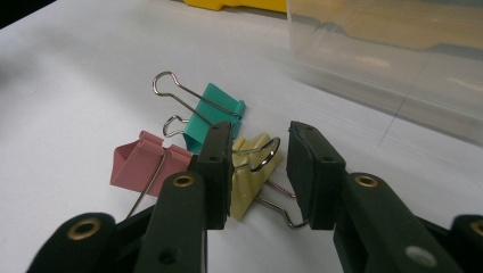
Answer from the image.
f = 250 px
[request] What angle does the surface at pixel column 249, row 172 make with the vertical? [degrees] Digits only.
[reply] 20
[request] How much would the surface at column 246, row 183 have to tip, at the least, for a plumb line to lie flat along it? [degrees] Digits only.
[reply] 23
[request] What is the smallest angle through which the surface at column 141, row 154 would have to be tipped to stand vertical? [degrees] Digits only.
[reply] 13
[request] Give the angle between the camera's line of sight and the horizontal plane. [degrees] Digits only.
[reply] 51
